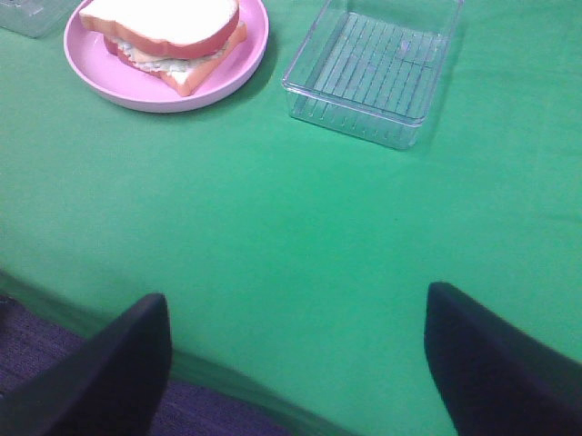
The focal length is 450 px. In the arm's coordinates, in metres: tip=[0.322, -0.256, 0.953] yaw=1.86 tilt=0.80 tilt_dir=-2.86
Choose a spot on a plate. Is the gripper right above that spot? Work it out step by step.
Plate: pixel (128, 86)
Spot straight below the gripper: (281, 380)
Offset right in the image ≈ -0.151 m
Offset up in the image ≈ 0.274 m
Image right, in the arm's axes = (cos(yaw), sin(yaw)) = (cos(1.86), sin(1.86)) = (-0.285, 0.958)
Image up, in the arm's axes = (-sin(yaw), cos(yaw)) = (-0.958, -0.285)
Move = offset right · image right + offset up · image up = -0.151 · (-0.285, 0.958) + 0.274 · (-0.958, -0.285) = (-0.219, -0.223) m
New position = tip + move = (0.322, -0.256) + (-0.219, -0.223) = (0.103, -0.479) m
Distance to move = √((-0.219)² + (-0.223)²) = 0.313 m
Lined up (within 0.02 m)? 0.313 ≥ 0.02, so no
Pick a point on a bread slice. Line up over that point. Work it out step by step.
Bread slice: pixel (178, 29)
Spot straight below the gripper: (281, 380)
Offset right in the image ≈ -0.098 m
Offset up in the image ≈ 0.307 m
Image right, in the arm's axes = (cos(yaw), sin(yaw)) = (cos(1.86), sin(1.86)) = (-0.285, 0.958)
Image up, in the arm's axes = (-sin(yaw), cos(yaw)) = (-0.958, -0.285)
Move = offset right · image right + offset up · image up = -0.098 · (-0.285, 0.958) + 0.307 · (-0.958, -0.285) = (-0.266, -0.181) m
New position = tip + move = (0.322, -0.256) + (-0.266, -0.181) = (0.056, -0.437) m
Distance to move = √((-0.266)² + (-0.181)²) = 0.322 m
Lined up already (within 0.02 m)? 0.322 ≥ 0.02, so no
